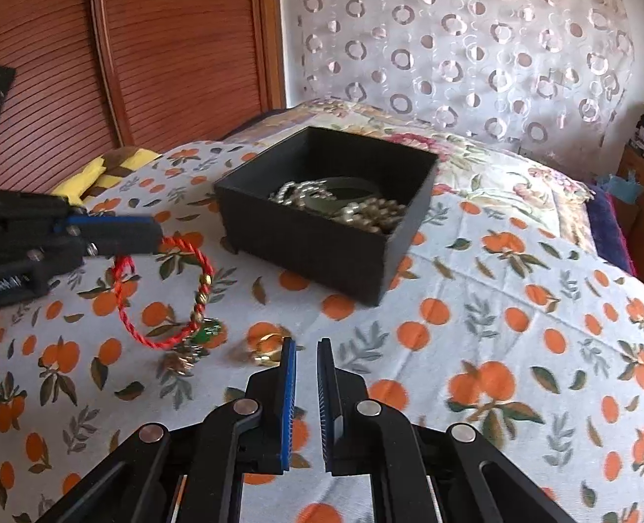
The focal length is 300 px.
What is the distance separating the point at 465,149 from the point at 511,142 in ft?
3.07

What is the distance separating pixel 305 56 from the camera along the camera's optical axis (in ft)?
6.11

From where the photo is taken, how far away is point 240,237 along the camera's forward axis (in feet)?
0.70

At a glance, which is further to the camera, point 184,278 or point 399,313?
point 184,278

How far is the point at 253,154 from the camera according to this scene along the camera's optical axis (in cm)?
35.6

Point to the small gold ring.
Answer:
[266, 348]

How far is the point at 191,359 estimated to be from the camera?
160 millimetres

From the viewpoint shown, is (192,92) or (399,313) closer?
(399,313)

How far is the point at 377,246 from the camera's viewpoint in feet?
0.50

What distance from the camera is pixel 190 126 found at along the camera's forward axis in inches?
37.11

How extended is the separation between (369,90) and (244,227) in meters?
2.05

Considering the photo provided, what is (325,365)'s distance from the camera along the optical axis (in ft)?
0.32

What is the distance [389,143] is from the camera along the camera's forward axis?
23.9 cm

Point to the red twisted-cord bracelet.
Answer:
[170, 296]

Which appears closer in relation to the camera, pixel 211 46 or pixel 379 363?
pixel 379 363

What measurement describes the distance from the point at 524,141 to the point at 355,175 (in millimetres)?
1924

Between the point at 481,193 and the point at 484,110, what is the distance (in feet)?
3.94

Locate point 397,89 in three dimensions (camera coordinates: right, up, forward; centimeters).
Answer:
(51.4, 114.8, 175.7)

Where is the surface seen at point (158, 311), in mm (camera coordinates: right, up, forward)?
(-112, -33, 186)
